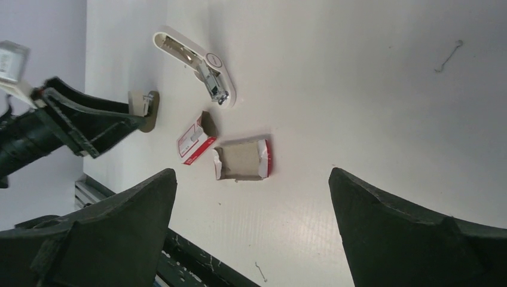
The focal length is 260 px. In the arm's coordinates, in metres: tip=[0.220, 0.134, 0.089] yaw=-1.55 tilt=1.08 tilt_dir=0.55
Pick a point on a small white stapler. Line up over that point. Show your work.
Small white stapler: at (171, 42)
Going straight down, the gripper lands at: (325, 161)
Error right in the picture: about -0.150 m
Error up in the picture: about 0.122 m
Picture right, in the arm's axes = (cos(yaw), sin(yaw)) = (cos(-1.55), sin(-1.55)) = (0.021, -1.000)
Picture up, in the arm's axes = (-sin(yaw), cos(yaw)) = (1.000, 0.021)
Move = error right * picture right + error up * picture up = -0.150 * (0.021, -1.000) + 0.122 * (1.000, 0.021) = (0.119, 0.153) m
New position = tip + move = (0.220, 0.134) + (0.119, 0.153) = (0.339, 0.287) m
Distance to move = sqrt(0.119^2 + 0.153^2) = 0.194 m
Lined up before the move (within 0.02 m)? 0.194 >= 0.02, so no
